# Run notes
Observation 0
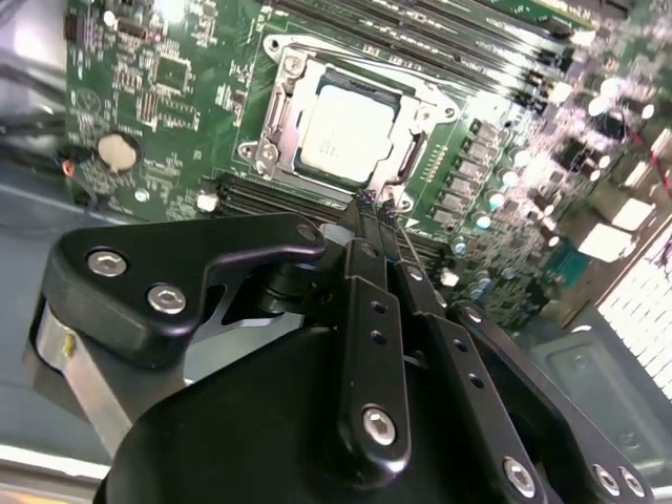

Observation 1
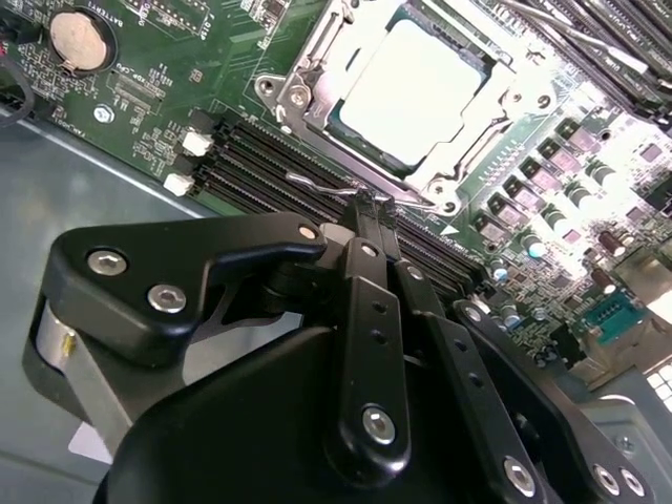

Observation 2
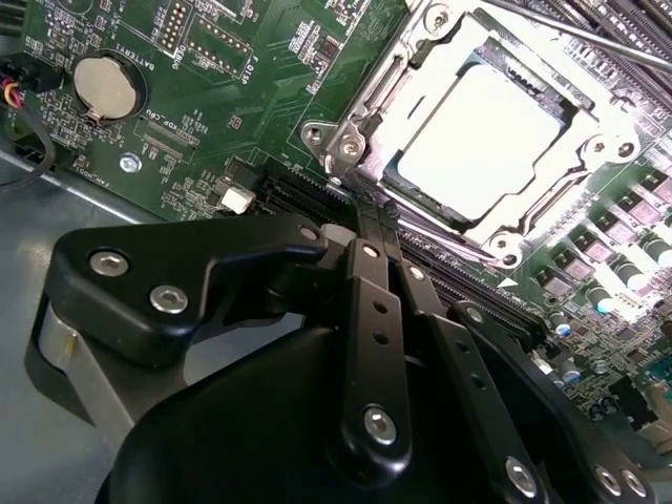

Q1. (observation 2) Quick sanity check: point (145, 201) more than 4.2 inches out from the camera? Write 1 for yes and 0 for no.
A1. 1

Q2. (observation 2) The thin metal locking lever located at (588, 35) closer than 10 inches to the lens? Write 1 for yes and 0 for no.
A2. 1

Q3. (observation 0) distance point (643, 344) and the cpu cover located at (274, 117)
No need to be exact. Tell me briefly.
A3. Roughly 8 inches in a straight line.

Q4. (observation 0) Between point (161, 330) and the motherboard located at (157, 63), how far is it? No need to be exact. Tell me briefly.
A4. Around 7 inches.

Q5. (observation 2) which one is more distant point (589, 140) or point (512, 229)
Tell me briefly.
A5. It would be point (512, 229).

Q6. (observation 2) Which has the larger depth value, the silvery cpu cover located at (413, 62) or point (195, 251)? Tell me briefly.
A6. The silvery cpu cover located at (413, 62) is deeper.

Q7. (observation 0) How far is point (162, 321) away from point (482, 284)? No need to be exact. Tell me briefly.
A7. 9 inches or so.

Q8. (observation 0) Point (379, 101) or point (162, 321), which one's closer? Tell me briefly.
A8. point (162, 321)

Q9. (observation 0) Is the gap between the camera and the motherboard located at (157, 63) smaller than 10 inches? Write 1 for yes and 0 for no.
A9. 1

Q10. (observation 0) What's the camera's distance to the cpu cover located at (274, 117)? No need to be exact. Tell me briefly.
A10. It's 8 inches away.

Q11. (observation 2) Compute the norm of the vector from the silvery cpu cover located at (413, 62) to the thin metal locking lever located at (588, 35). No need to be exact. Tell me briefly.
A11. It comes to 2 inches.

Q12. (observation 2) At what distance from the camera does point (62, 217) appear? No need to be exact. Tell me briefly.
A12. I'd say 6 inches.

